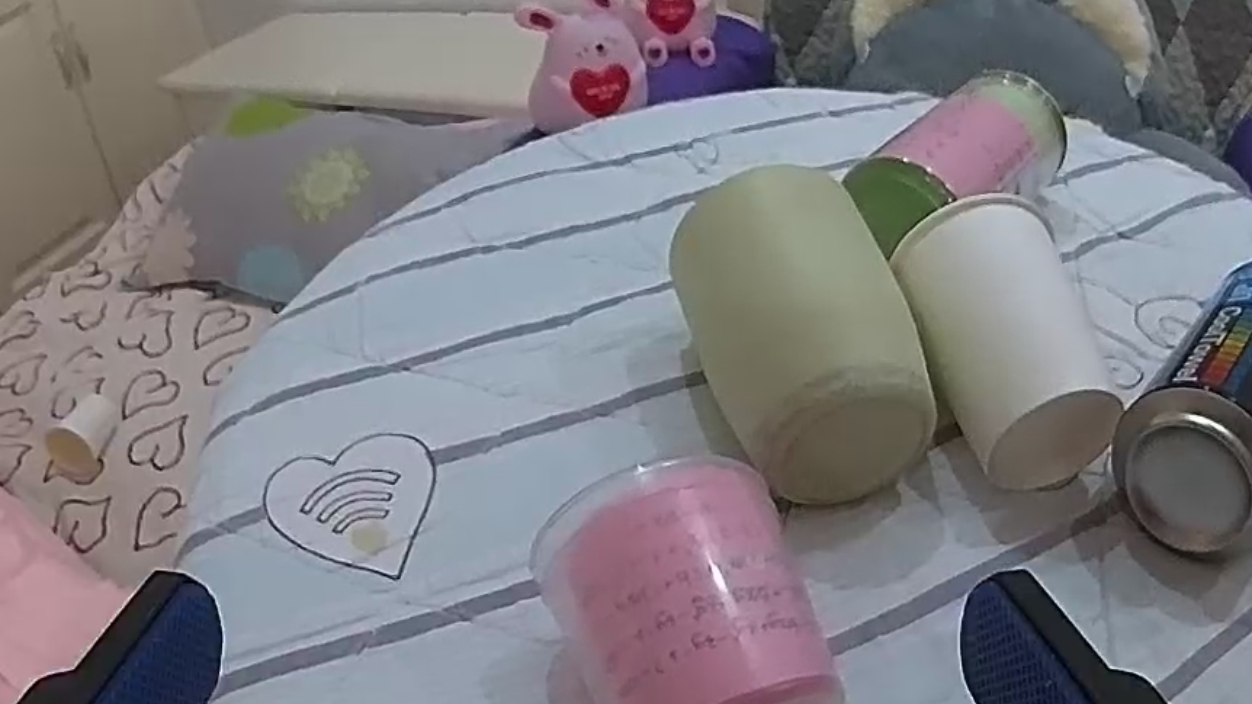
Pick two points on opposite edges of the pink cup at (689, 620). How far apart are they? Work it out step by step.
Real size ≈ 5.9 cm
Endpoints: (578, 668), (800, 573)
Apparent size = √((800 − 578)² + (668 − 573)²) = 241 px
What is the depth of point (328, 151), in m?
1.21
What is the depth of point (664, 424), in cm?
32.6
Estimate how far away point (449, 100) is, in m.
1.26
